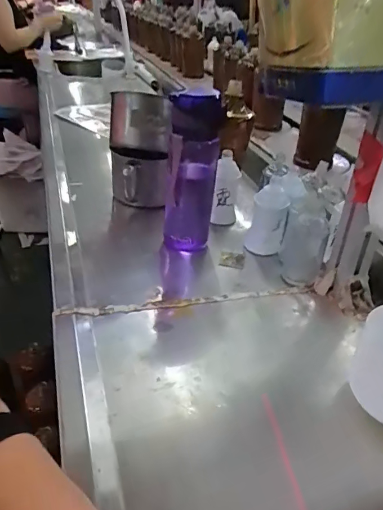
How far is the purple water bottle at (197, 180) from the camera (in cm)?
63.4
